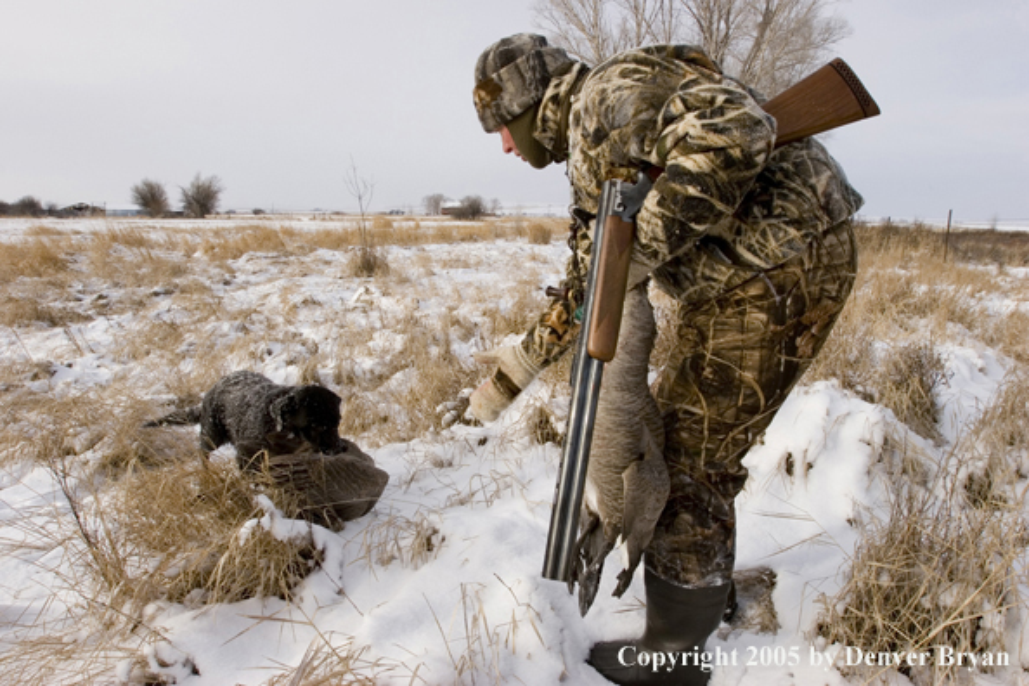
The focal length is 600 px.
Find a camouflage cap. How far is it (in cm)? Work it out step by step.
Pixel: (515, 77)
Edge pixels: (478, 113), (551, 45)
Apparent span = sqrt((551 - 478)^2 + (113 - 45)^2) = 100 px
Physical span: about 19.9 cm
Distance = focal length * physical span / apparent span = 600 * 19.9 / 100 = 119.4 cm
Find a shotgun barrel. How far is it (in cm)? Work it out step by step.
Pixel: (591, 361)
Edge pixels: (553, 579), (640, 174)
Apparent span = sqrt((640 - 553)^2 + (579 - 174)^2) = 414 px
Physical span: about 67.4 cm
Distance = focal length * physical span / apparent span = 600 * 67.4 / 414 = 97.7 cm
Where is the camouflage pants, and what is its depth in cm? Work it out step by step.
Pixel: (735, 397)
Edge pixels: (659, 574), (842, 224)
Apparent span = sqrt((842 - 659)^2 + (574 - 224)^2) = 395 px
Physical span: about 71.0 cm
Distance = focal length * physical span / apparent span = 600 * 71.0 / 395 = 107.8 cm
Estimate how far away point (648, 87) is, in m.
0.957
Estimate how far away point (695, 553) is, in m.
1.156
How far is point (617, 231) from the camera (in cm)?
95.2
